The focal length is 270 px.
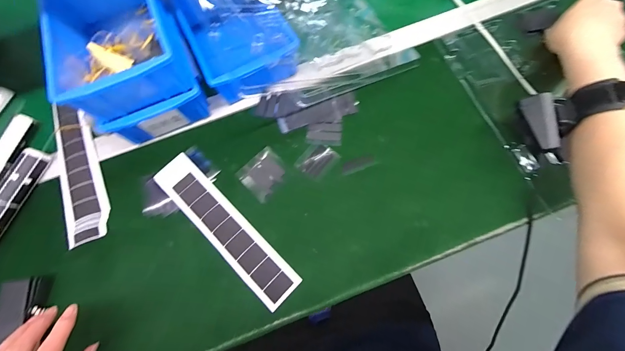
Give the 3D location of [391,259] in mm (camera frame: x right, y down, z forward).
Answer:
(98, 104, 333)

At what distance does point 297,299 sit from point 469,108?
0.349 meters

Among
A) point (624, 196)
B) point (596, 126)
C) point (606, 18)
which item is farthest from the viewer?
point (606, 18)

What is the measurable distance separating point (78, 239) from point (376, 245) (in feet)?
1.304

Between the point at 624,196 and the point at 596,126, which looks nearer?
the point at 624,196

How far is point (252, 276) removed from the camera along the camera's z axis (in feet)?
1.100

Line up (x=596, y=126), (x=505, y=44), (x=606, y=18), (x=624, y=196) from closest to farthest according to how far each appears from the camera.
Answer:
(x=624, y=196) < (x=596, y=126) < (x=606, y=18) < (x=505, y=44)

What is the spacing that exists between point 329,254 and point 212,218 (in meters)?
0.163

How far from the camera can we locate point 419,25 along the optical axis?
44.4cm

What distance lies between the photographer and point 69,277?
0.351 metres

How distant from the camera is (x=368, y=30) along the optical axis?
42.6 cm

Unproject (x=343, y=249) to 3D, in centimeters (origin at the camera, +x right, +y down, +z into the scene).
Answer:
(4.0, 9.4, 34.3)

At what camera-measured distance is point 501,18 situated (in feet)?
1.448

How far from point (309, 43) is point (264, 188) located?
216 millimetres

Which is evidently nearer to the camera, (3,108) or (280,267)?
(280,267)

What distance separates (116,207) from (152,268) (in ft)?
0.353

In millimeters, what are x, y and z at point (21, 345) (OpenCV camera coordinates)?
(-269, 158, 249)

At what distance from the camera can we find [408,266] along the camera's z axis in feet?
1.094

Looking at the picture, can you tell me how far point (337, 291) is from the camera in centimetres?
32.7

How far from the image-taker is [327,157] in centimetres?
38.4

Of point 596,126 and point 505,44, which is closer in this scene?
point 596,126

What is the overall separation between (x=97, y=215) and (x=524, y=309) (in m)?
0.663

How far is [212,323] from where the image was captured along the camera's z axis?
327 millimetres
